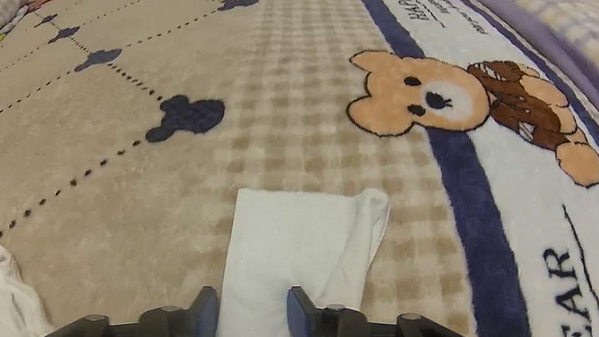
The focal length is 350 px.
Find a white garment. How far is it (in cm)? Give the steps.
Location: (318, 243)
Edge pixels: (224, 278), (361, 299)
Size in pixels = √((361 - 224)² + (299 - 278)²) = 139 px
True size ≈ 6.8 cm
Depth = focal length × true size / size in pixels = 350 × 6.8 / 139 = 17.1 cm
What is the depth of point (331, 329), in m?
0.091
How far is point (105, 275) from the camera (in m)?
0.179
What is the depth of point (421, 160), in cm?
19.9
